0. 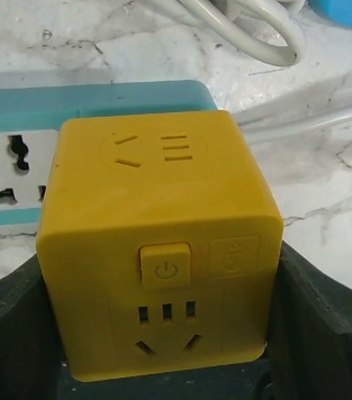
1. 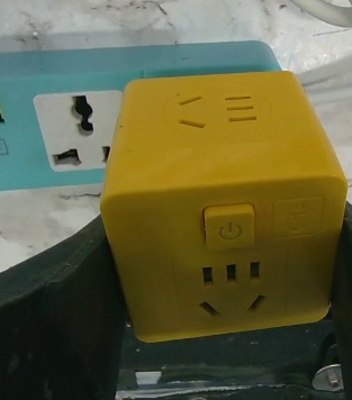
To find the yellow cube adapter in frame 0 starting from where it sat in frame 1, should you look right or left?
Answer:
Left
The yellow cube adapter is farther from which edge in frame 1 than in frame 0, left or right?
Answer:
Left
